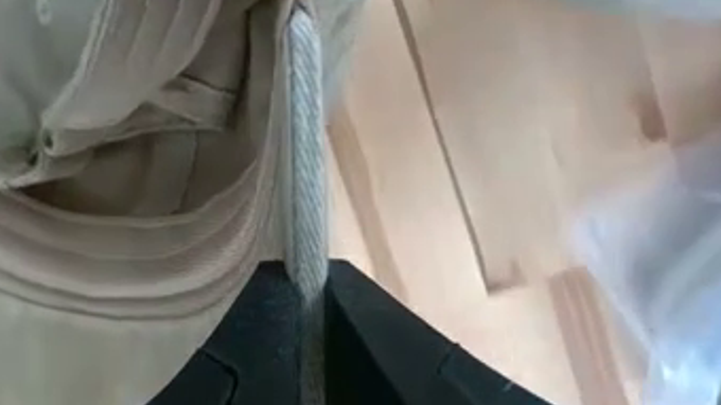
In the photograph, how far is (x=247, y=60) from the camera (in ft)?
0.60

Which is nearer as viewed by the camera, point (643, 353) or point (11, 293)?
point (11, 293)

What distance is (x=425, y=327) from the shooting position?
83 mm

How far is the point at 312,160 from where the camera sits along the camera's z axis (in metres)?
0.10

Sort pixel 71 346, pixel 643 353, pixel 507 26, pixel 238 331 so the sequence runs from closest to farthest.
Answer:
pixel 238 331 → pixel 71 346 → pixel 507 26 → pixel 643 353

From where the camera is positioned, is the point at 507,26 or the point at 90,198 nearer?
the point at 90,198

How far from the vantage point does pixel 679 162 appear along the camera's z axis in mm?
306

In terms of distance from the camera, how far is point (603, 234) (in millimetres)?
311

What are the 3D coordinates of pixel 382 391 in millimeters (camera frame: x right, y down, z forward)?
(2, 19, 71)

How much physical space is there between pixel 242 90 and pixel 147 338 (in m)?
0.07

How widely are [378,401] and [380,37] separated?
0.773ft

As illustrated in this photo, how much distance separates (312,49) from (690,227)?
25.7 centimetres

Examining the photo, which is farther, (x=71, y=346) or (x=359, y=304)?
(x=71, y=346)

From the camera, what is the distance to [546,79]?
29.6 cm

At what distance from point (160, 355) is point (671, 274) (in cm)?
23.2

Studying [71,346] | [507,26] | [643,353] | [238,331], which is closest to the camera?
[238,331]

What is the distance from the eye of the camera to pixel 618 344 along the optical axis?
323 millimetres

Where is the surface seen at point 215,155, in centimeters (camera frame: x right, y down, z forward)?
(-4.0, -1.3, 18.7)

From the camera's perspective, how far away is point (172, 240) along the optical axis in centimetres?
17.8

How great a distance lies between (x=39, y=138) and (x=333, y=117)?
14.2cm

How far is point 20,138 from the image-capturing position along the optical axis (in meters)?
0.18

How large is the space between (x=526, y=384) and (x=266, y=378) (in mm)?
278

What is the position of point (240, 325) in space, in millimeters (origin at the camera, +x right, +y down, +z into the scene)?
(-14, 15, 81)
